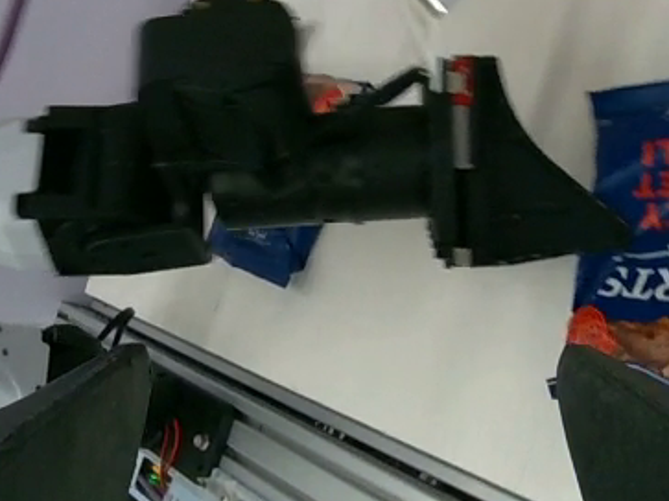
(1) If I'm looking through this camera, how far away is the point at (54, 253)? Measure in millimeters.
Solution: Approximately 352 millimeters.
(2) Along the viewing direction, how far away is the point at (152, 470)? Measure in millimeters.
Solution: Approximately 657 millimeters.
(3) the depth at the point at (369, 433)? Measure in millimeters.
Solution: Approximately 492 millimeters.
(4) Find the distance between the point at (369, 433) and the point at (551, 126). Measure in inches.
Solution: Approximately 9.4 inches.
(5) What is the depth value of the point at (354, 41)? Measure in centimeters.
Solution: Approximately 63.8 centimeters.
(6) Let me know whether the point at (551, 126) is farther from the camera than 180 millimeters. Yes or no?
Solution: Yes.
